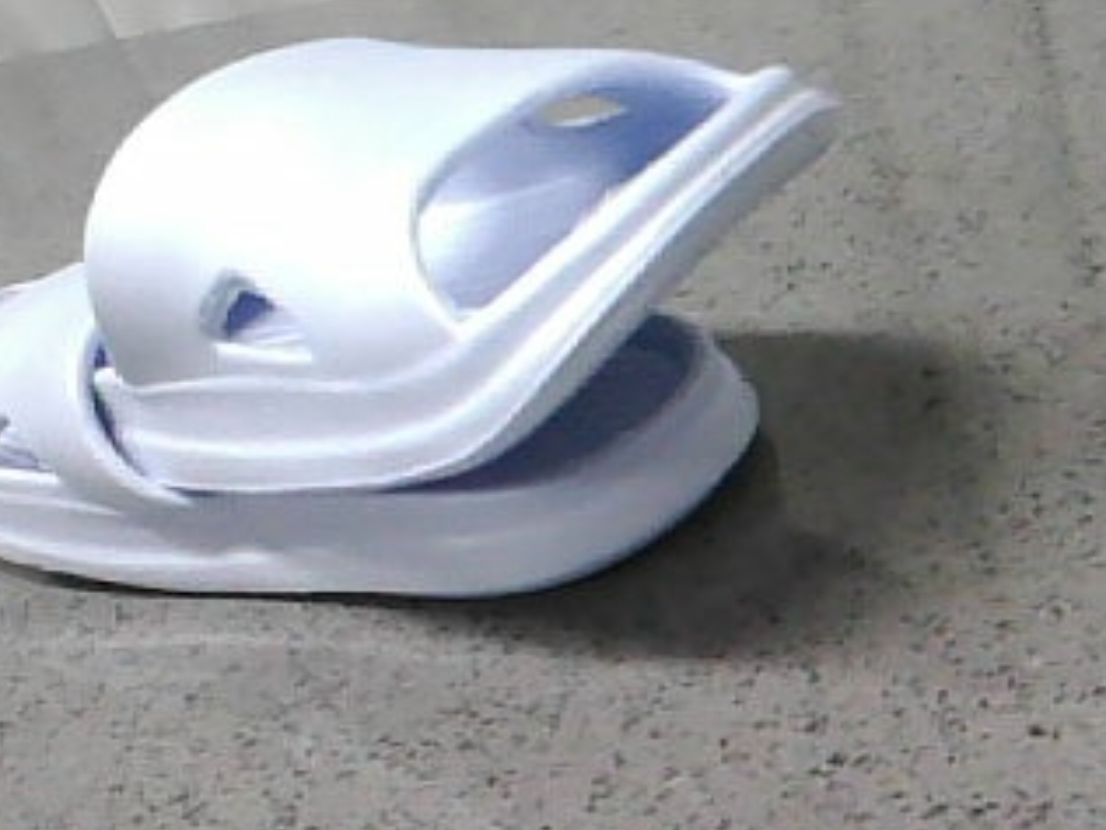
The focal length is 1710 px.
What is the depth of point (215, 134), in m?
0.290
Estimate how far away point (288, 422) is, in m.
0.297
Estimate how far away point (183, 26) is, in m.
0.773
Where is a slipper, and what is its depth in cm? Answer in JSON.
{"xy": [355, 351], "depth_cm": 26.9}
